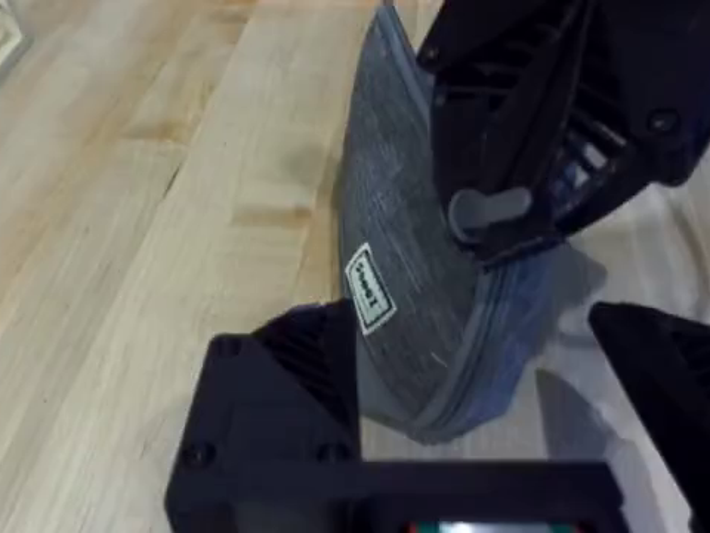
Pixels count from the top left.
The depth at the bag located at (x=423, y=317) is 210 mm.
The depth at the spot at (x=163, y=336) is 268 mm.
The depth at the spot at (x=62, y=483) is 225 mm.
The depth at the spot at (x=435, y=351) is 206 mm.
The depth at the spot at (x=221, y=388) is 142 mm.
The depth at the spot at (x=425, y=222) is 216 mm.
distance from the spot at (x=163, y=336) to the bag located at (x=423, y=317) is roughly 136 mm
